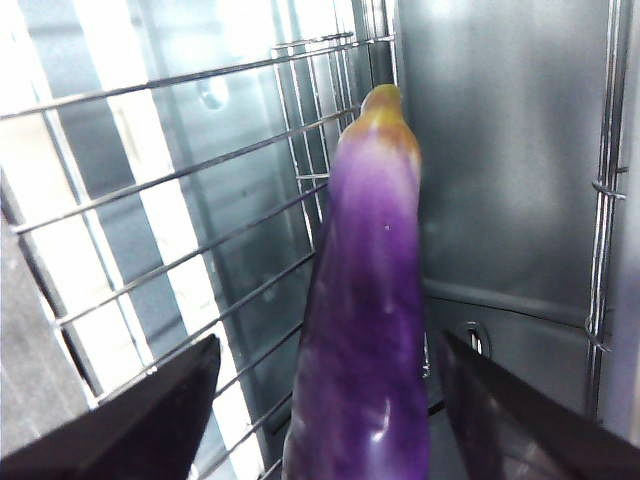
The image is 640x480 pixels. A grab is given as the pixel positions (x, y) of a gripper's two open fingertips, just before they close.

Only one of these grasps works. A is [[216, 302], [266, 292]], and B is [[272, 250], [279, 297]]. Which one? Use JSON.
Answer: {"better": "B", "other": "slips"}

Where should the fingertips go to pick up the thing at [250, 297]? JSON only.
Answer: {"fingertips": [[260, 255], [273, 301]]}

